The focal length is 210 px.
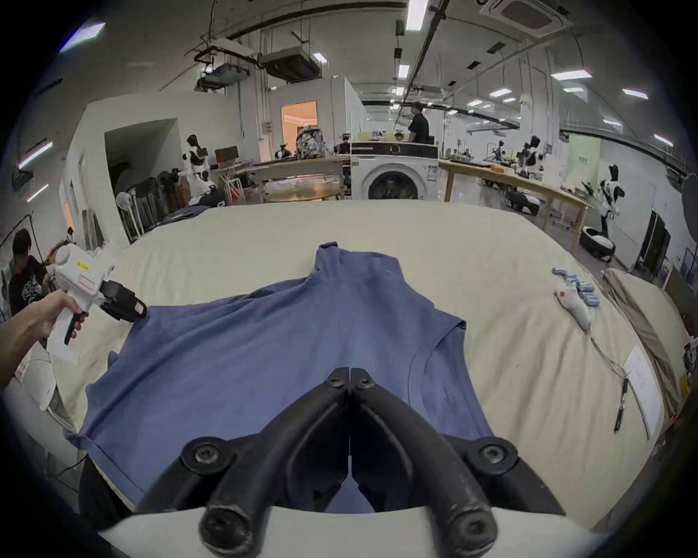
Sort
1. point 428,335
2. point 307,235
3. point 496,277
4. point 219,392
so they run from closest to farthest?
1. point 219,392
2. point 428,335
3. point 496,277
4. point 307,235

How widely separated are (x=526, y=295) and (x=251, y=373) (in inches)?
20.12

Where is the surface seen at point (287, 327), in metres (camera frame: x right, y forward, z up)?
(-0.093, 0.299, -0.074)

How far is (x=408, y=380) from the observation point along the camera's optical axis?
225 millimetres

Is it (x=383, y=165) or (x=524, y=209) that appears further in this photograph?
(x=524, y=209)

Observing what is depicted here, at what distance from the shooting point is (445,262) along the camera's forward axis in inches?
17.04

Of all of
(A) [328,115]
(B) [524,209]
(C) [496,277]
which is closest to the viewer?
(C) [496,277]

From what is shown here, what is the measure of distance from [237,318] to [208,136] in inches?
234.16

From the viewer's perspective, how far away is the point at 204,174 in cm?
284.6

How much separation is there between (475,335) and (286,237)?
20.42 inches

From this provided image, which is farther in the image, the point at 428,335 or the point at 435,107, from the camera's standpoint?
the point at 435,107

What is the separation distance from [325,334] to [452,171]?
56.33 inches

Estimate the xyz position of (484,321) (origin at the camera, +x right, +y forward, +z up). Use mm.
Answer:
(220, 287, -69)

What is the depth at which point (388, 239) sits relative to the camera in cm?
53.3

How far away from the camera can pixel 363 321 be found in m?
0.30

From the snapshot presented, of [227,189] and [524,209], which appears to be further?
[227,189]

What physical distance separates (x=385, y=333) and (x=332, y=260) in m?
0.19

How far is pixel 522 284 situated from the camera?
0.35m

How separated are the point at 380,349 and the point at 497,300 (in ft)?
0.82

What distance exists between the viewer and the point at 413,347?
26.3 cm

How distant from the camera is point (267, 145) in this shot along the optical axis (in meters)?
5.01

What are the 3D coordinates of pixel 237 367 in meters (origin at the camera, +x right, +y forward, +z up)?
(-0.153, 0.242, -0.121)

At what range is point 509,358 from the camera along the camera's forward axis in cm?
22.4
